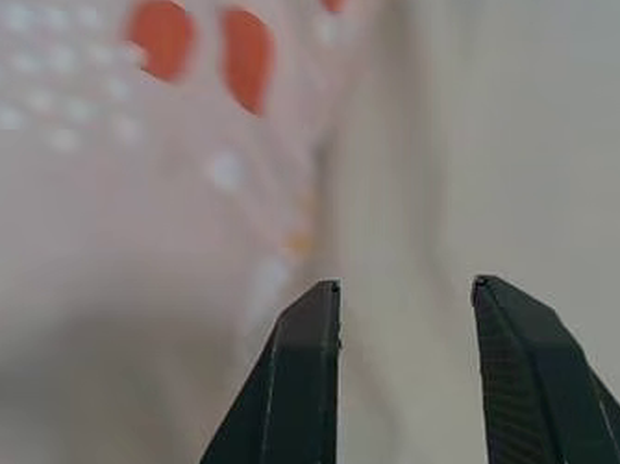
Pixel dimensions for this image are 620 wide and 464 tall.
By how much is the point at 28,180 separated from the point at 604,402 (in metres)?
0.149

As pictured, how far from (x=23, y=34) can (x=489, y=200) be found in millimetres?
200

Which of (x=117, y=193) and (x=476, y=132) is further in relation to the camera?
(x=476, y=132)

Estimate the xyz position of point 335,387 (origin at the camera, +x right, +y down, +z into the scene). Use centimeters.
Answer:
(0.3, 1.8, 8.5)

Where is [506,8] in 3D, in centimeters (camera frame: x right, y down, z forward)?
(10.4, -11.8, 38.4)

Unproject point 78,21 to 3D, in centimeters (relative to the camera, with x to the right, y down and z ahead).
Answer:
(-6.3, -5.8, 20.3)

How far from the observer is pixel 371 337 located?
0.289 m

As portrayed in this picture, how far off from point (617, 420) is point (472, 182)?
10.00 inches

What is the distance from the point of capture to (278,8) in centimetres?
25.0

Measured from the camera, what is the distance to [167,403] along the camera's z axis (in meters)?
0.195

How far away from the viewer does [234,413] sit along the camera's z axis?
0.269ft

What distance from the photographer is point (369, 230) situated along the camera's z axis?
0.315 metres

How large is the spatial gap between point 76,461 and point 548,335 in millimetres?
126

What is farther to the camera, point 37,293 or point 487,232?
point 487,232

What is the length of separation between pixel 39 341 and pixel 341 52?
0.164 metres

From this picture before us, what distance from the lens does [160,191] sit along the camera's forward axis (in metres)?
0.202

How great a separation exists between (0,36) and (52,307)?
7.3 centimetres

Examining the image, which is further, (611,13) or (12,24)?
(611,13)

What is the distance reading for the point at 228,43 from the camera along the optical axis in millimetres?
228

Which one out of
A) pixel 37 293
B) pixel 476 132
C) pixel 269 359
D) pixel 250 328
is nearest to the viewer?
pixel 269 359

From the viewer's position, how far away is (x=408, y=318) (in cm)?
29.3

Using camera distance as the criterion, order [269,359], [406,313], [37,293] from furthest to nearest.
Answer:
[406,313] → [37,293] → [269,359]

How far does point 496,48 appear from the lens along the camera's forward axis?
0.369 metres
